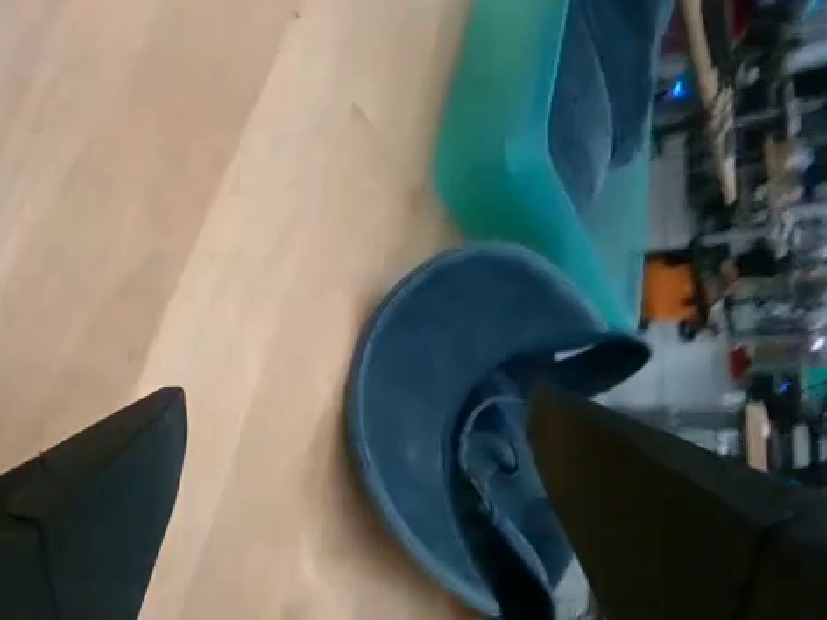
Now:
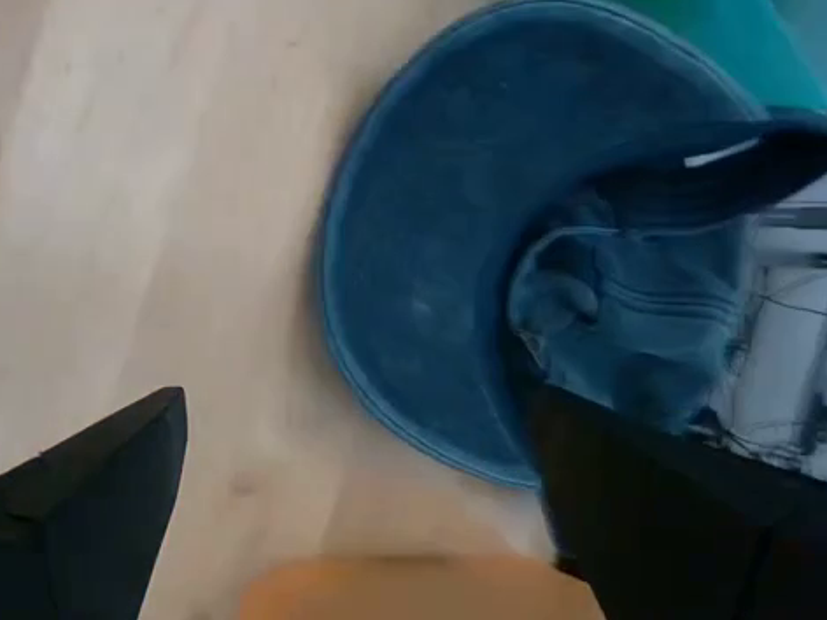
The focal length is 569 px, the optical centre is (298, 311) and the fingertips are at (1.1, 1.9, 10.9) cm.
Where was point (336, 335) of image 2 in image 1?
[371, 465]
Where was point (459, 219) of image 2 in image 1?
[432, 387]
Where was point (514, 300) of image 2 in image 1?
[462, 451]
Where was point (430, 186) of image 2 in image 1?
[416, 361]
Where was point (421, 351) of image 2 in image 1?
[416, 488]
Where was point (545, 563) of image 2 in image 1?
out of view
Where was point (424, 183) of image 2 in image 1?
[413, 358]
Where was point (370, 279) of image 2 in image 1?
[384, 426]
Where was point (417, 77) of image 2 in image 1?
[416, 286]
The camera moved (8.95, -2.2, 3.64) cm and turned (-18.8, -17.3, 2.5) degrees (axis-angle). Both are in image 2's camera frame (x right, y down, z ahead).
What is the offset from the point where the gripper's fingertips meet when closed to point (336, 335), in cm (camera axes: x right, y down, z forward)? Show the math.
In image 1: (371, 465)
Lens distortion: small
Corrected for the turn = (371, 465) rotated by (18.8, 17.3, -2.5) degrees = (557, 271)
Shift in x = 557 − 336 = 221 px
Pixels from centre = 557 − 298 = 259 px
Depth = (focal length × move right − pixels from centre × move ahead) ÷ shift = (569 × 8.95 − 259 × 3.64) ÷ 221 = (5092.55 − 942.76) ÷ 221 = 4149.79 ÷ 221 = 18.8 cm
Right of the camera = (x − centre x) × depth ÷ focal length = (336 − 298) × 18.8 ÷ 569 = 1.3 cm
Down from the camera = (y − centre y) × depth ÷ focal length = (335 − 311) × 18.8 ÷ 569 = 0.8 cm
Offset = (right, down, depth) − fingertips = (1.3, 0.8, 18.8) − (1.1, 1.9, 10.9) = (0.2, -1.1, 7.9) cm
Between the fingers? no
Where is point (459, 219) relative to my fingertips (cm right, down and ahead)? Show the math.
In image 1: (432, 387)
Lens distortion: small
Corrected for the turn = (432, 387) rotated by (18.8, 17.3, -2.5) degrees = (638, 183)
Shift in x = 638 − 459 = 179 px
Pixels from centre = 638 − 298 = 340 px
Depth = (focal length × move right − pixels from centre × move ahead) ÷ shift = (569 × 8.95 − 340 × 3.64) ÷ 179 = (5092.55 − 1237.6) ÷ 179 = 3854.95 ÷ 179 = 21.5 cm
Right of the camera = (x − centre x) × depth ÷ focal length = (459 − 298) × 21.5 ÷ 569 = 6.1 cm
Down from the camera = (y − centre y) × depth ÷ focal length = (219 − 311) × 21.5 ÷ 569 = -3.5 cm
Offset = (right, down, depth) − fingertips = (6.1, -3.5, 21.5) − (1.1, 1.9, 10.9) = (5.0, -5.4, 10.6) cm
Between the fingers? no
